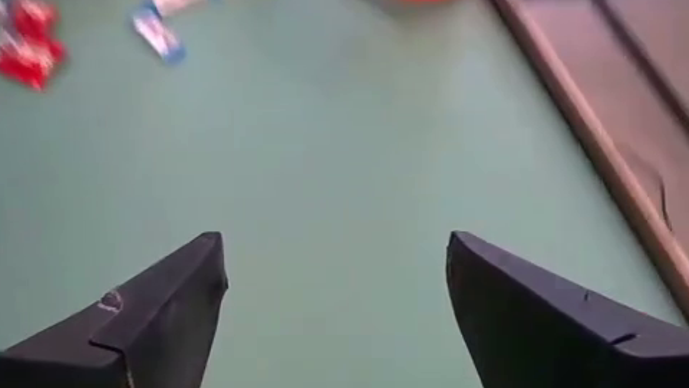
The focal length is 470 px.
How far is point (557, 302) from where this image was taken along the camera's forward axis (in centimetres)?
7.6

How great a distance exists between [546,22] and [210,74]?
5.655 ft

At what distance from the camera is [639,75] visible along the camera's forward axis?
1824 millimetres

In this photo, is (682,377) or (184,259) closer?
(682,377)

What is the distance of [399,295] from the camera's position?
1.570 feet

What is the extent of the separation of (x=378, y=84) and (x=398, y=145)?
0.092 meters

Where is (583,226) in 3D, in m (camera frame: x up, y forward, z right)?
(-0.034, 0.533, 0.257)

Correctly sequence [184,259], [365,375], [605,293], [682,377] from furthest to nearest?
[605,293]
[365,375]
[184,259]
[682,377]

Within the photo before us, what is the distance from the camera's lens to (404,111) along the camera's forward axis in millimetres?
576

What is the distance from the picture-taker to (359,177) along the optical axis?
1.738 ft

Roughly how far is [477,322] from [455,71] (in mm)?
558

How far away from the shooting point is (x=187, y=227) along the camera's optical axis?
0.482 m

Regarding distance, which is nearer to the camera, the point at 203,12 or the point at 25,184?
the point at 25,184

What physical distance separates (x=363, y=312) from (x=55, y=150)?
0.388 m

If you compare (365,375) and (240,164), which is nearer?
(365,375)

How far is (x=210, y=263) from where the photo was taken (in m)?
0.090

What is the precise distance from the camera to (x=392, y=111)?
574mm

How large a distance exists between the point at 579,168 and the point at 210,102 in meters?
0.440

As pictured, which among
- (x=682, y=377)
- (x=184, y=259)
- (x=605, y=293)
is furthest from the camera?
(x=605, y=293)

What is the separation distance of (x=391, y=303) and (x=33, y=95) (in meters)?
0.486

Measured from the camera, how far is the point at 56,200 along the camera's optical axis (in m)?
0.479

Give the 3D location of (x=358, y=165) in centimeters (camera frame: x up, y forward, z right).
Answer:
(3.2, 53.6, 1.4)

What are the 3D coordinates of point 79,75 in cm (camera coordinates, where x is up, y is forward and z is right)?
(14.9, 55.2, -33.2)
